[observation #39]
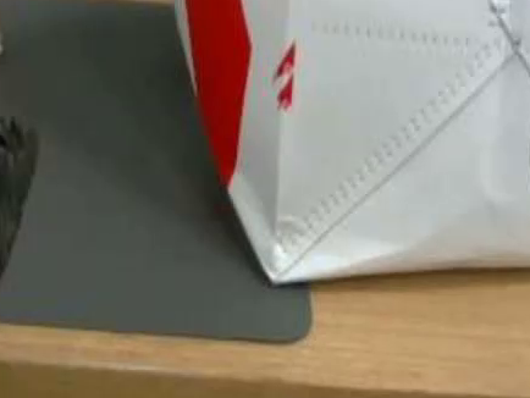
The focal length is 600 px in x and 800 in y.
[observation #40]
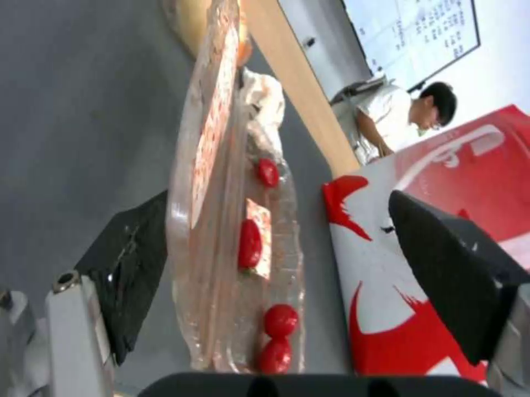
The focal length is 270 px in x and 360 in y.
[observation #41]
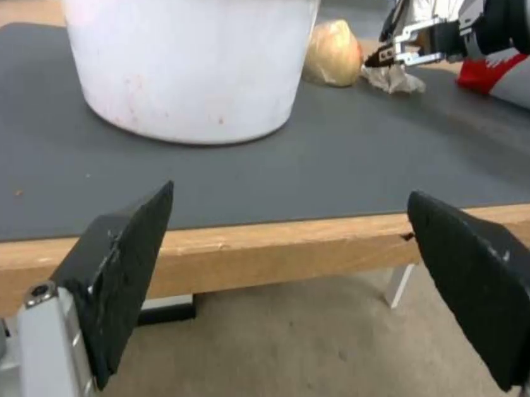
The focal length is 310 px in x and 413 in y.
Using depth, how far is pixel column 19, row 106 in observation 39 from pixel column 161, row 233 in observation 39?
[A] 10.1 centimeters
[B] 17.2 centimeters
B
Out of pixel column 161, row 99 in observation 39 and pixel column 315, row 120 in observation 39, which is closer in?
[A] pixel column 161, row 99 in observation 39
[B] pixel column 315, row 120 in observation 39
B
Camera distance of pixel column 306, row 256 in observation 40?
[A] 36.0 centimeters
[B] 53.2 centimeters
A
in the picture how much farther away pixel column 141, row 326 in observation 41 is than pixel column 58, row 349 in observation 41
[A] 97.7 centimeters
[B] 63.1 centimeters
A
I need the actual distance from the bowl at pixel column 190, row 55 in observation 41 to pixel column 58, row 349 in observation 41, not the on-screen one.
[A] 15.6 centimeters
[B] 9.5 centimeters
A
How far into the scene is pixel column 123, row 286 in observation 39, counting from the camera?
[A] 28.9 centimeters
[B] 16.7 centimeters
A
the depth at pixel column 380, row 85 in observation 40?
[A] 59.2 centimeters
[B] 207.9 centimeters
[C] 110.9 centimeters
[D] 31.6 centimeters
B
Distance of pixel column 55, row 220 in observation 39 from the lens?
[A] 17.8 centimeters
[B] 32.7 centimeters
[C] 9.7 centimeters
B
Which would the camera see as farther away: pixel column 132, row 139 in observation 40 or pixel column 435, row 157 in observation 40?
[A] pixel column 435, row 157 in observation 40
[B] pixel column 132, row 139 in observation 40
A
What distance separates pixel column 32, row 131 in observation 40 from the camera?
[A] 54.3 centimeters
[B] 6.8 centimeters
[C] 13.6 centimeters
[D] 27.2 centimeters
C
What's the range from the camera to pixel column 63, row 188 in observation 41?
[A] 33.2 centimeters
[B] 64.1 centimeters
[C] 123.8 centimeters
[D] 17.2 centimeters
D
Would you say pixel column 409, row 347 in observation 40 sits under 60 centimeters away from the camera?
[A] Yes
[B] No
A
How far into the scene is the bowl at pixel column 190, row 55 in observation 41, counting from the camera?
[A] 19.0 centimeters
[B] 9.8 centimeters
A
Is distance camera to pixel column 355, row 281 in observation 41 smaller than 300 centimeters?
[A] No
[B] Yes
B
